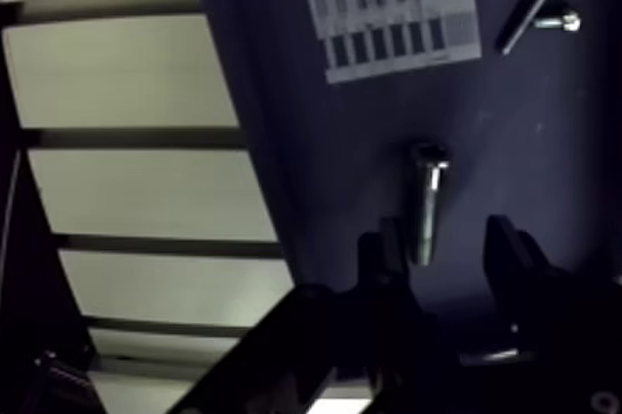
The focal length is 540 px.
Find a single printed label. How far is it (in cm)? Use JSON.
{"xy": [390, 13], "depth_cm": 15.8}
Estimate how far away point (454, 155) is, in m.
0.186
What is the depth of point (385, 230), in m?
0.168
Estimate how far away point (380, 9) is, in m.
0.157
